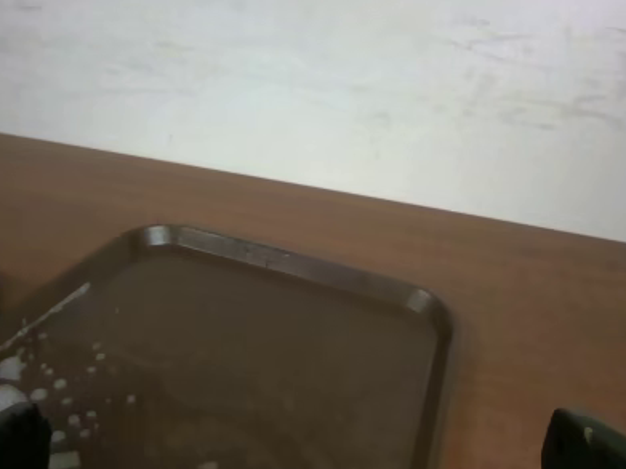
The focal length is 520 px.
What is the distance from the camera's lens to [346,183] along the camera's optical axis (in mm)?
634

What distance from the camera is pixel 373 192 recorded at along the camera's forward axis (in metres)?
0.63

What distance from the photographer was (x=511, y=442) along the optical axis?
0.32 metres

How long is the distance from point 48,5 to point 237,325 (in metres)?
0.50

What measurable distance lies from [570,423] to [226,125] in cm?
59.3

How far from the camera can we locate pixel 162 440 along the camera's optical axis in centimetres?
29.0

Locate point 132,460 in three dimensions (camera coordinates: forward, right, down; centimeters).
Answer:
(27.6, -9.9, 12.3)

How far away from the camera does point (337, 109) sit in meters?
0.60

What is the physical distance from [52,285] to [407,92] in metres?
0.41

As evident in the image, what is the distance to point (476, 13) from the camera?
1.733 ft

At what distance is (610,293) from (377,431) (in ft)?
0.98

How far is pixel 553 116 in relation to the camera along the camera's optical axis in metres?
0.55

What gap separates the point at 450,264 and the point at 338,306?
0.14 m

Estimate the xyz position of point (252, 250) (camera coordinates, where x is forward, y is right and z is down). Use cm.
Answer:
(46.8, -5.5, 1.4)

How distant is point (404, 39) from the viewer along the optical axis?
1.815 feet

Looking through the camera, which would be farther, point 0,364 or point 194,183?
point 194,183

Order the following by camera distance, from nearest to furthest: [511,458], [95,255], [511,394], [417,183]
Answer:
[511,458] → [511,394] → [95,255] → [417,183]

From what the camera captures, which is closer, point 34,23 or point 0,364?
point 0,364

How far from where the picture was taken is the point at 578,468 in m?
0.08

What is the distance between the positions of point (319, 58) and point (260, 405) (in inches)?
15.76

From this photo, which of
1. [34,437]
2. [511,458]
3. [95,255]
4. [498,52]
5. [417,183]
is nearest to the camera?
[34,437]

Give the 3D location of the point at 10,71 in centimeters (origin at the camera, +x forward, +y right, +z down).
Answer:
(67.3, -40.2, -21.7)
